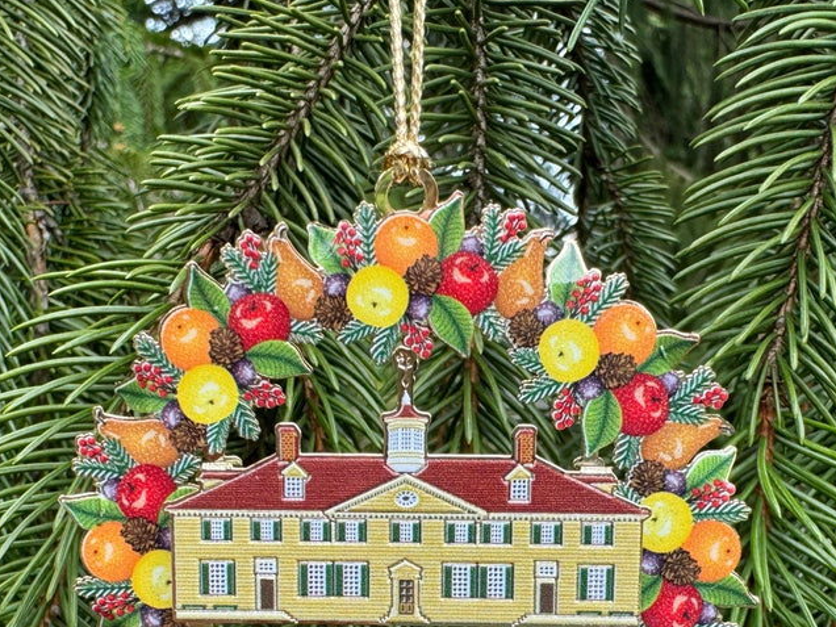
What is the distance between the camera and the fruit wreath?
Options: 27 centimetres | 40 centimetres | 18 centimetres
18 centimetres
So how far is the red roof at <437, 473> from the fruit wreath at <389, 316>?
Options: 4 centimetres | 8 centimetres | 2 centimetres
2 centimetres
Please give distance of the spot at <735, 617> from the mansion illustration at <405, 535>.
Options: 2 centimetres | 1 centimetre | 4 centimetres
4 centimetres
